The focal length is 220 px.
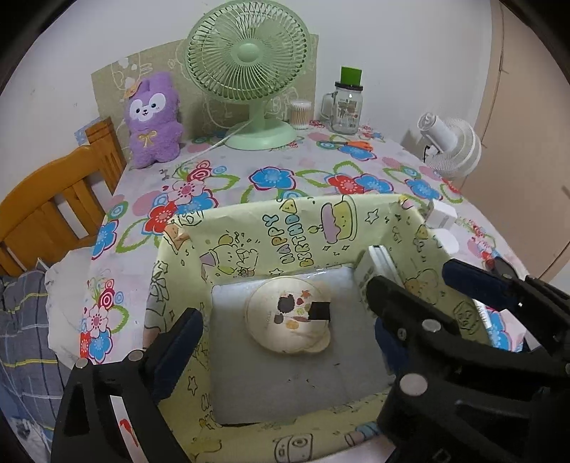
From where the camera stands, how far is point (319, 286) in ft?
0.66

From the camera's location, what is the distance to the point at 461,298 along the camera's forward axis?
0.358ft

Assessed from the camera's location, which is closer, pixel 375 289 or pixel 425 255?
pixel 375 289

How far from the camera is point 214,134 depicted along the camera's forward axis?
498 mm

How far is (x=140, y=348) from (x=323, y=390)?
0.584 feet

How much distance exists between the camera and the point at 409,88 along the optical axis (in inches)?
22.24

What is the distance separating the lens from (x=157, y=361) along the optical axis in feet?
0.21

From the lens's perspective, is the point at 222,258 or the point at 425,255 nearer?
the point at 425,255

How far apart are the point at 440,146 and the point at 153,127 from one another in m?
0.92

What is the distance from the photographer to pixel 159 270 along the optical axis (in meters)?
0.11

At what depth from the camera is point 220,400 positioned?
142 millimetres

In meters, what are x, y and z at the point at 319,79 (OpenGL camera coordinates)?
(0.092, 0.487, -0.486)

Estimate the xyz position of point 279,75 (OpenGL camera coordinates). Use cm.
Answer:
(-1.4, 29.7, -28.8)

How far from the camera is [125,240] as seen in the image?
25.9cm

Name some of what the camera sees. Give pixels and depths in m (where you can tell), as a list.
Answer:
- wooden chair (53, 202)
- yellow cartoon-print box (281, 227): 0.164 m
- round cream mirror (290, 319)
- green fan (249, 71): 0.267 m

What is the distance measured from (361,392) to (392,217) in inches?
6.06

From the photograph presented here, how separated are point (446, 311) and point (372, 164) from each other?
0.36 m

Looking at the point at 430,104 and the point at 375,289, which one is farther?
the point at 430,104
